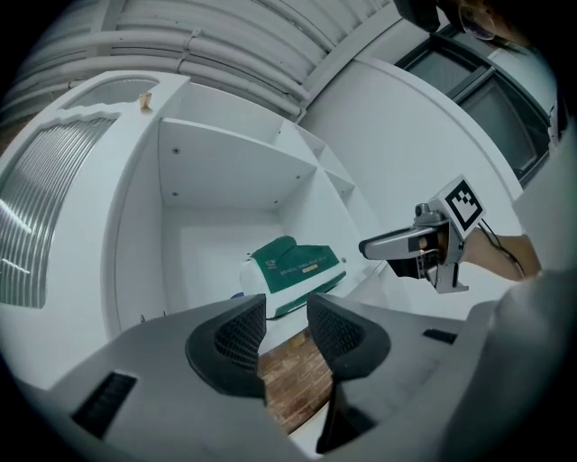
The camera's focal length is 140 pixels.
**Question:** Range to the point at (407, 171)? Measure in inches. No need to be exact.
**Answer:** Around 24 inches

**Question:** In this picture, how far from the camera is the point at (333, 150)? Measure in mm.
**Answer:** Around 982 millimetres

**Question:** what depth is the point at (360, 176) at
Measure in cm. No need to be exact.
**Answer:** Around 84 centimetres

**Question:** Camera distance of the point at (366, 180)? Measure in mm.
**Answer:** Around 812 millimetres

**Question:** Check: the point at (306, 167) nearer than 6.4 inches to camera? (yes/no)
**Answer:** No

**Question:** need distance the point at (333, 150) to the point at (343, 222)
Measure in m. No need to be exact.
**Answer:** Around 0.92 metres

